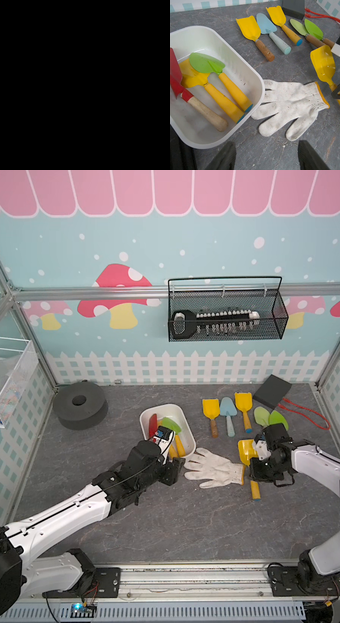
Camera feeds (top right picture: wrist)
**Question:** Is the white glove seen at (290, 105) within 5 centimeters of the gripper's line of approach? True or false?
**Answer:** False.

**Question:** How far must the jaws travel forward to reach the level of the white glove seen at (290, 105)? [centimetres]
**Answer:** 16.7 centimeters.

